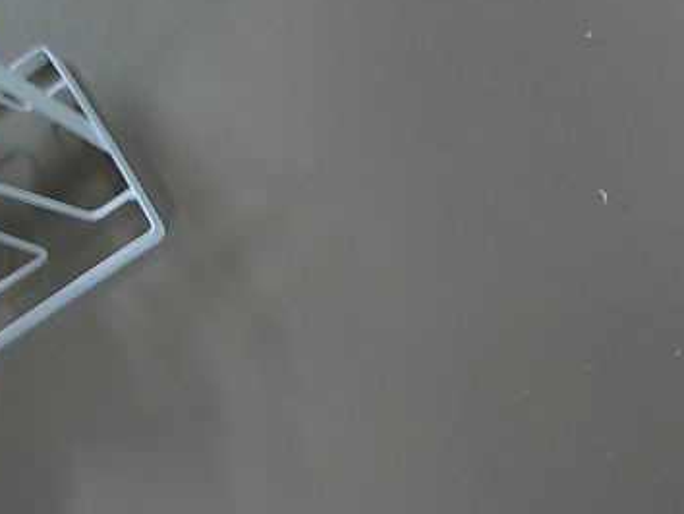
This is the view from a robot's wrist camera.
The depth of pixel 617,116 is 445 millimetres.
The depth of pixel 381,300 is 456 millimetres.
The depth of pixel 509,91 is 460 millimetres.
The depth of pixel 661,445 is 414 millimetres.
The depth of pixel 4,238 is 474 millimetres.
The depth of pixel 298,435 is 454 millimetres.
